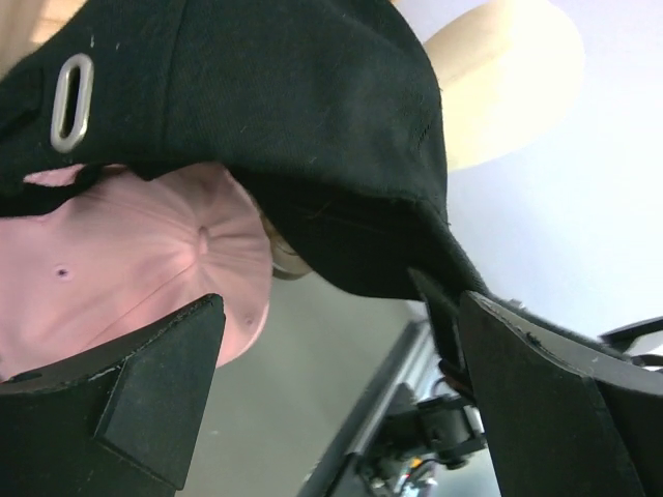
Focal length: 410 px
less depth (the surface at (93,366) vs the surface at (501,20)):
surface at (93,366)
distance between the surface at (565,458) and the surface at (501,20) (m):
0.39
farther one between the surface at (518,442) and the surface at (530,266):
surface at (530,266)
